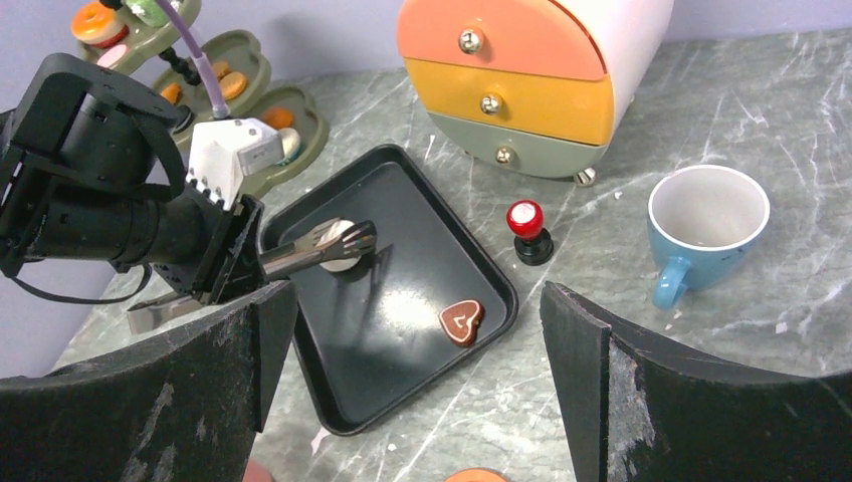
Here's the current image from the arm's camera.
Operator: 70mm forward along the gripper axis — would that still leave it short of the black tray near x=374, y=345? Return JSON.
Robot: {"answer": true}
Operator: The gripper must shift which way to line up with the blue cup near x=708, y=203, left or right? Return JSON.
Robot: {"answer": "right"}
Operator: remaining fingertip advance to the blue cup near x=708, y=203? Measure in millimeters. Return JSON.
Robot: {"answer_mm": 187}
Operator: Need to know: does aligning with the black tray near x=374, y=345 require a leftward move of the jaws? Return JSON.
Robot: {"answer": true}
